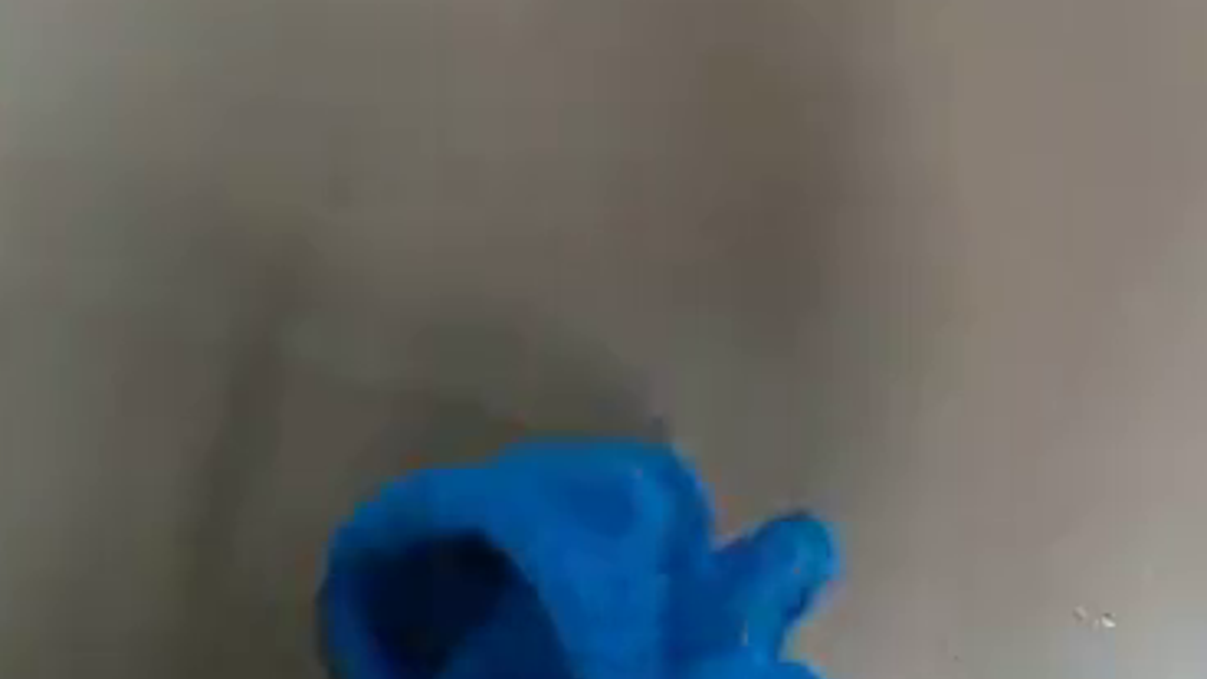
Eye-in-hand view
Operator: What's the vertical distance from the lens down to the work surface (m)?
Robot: About 0.199m.
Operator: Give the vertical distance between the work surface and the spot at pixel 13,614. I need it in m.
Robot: About 0.000m.
